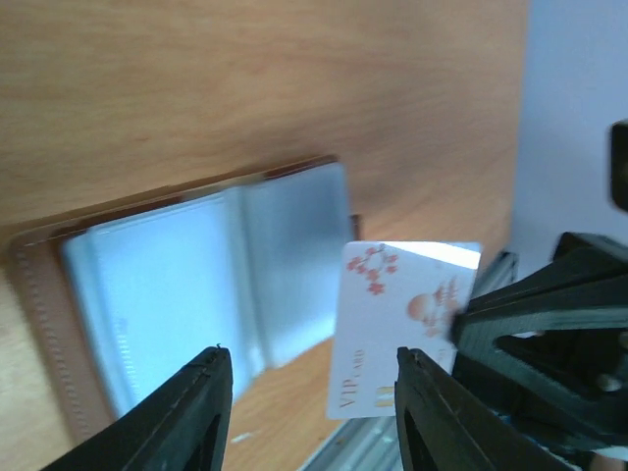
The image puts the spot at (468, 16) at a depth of 36.0 cm.
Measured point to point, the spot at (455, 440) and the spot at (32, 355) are 12.4 cm apart.
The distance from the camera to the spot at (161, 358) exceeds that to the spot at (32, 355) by 2.4 cm.
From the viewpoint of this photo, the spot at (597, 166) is 55.9 cm away.
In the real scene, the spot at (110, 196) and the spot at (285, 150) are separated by 8.9 cm, point to point.
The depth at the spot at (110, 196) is 13.0 cm.
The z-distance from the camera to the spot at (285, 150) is 19.3 cm.
